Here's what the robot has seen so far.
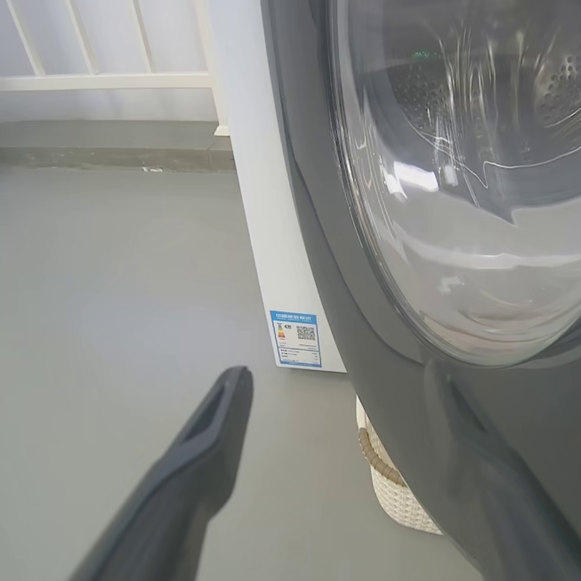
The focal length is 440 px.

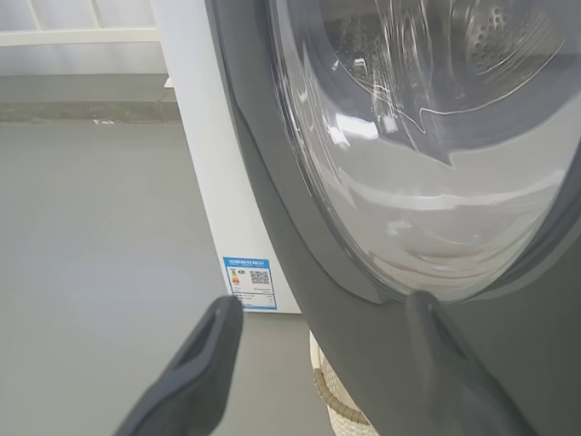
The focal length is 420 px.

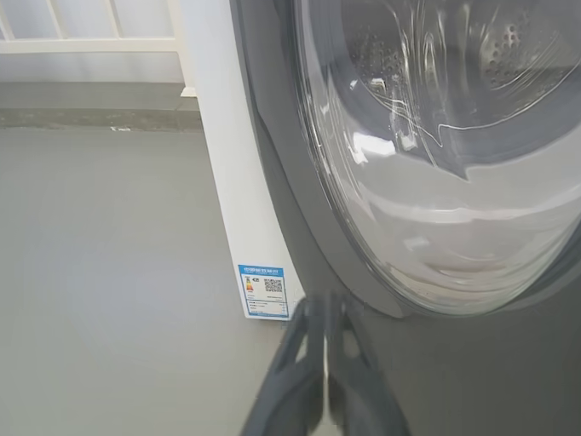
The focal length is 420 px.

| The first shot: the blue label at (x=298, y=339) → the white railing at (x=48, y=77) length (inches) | 48.6 |
